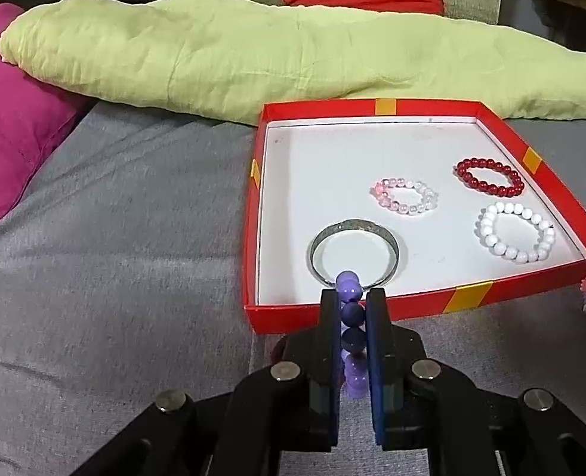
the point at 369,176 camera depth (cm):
32
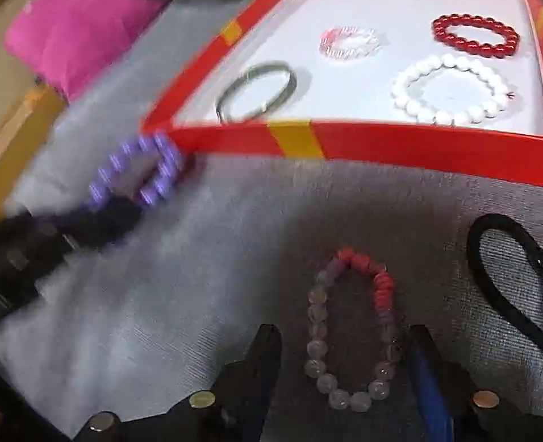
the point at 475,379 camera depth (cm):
10
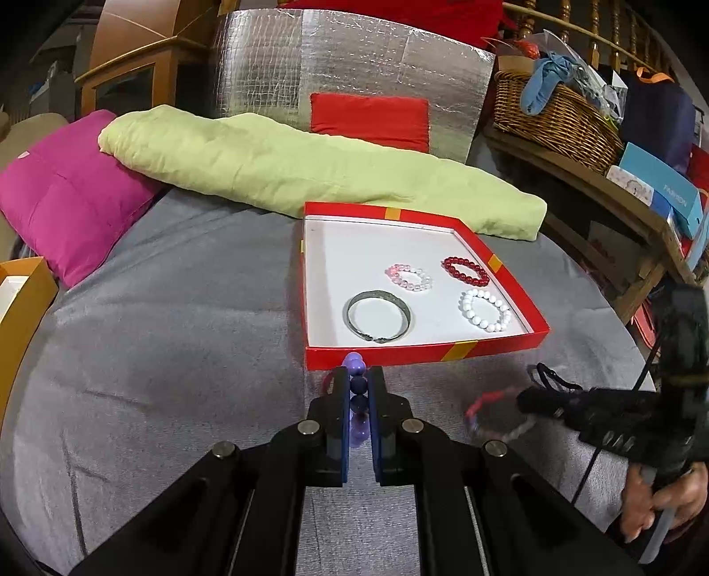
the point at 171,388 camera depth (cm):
17
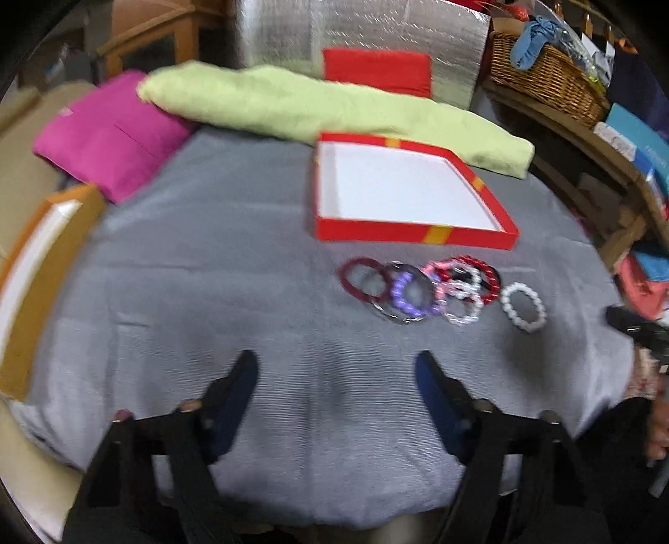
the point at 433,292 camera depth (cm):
25
